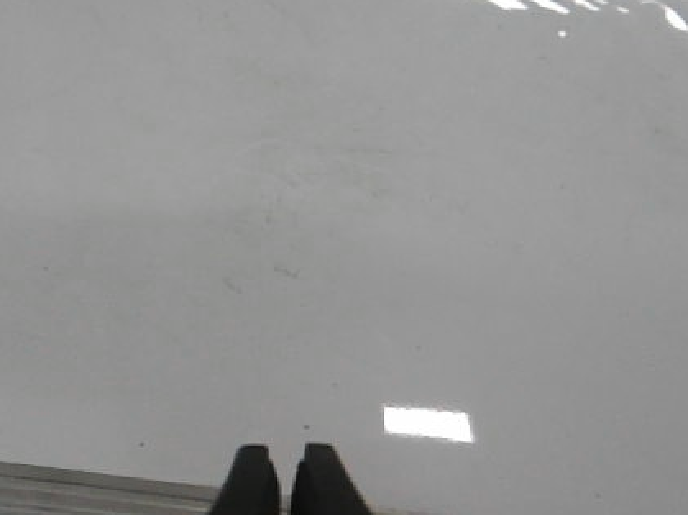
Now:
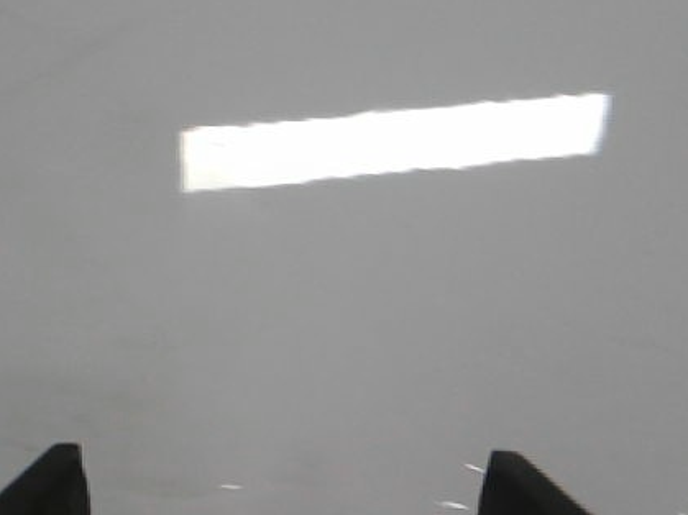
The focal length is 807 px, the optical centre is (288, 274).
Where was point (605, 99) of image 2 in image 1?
out of view
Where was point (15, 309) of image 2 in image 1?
out of view
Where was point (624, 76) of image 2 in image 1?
out of view
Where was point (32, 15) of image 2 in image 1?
out of view
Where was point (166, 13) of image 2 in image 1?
out of view
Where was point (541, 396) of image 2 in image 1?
out of view
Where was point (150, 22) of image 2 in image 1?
out of view
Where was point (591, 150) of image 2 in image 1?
out of view
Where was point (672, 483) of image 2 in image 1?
out of view
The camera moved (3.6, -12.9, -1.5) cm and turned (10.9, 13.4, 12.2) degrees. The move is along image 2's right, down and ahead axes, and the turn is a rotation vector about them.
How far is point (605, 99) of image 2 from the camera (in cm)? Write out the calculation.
Same point in image 1: out of view, so can't triangulate
Estimated depth ≈ 26.4 cm
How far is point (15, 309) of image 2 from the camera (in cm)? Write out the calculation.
Same point in image 1: out of view, so can't triangulate
Estimated depth ≈ 21.9 cm
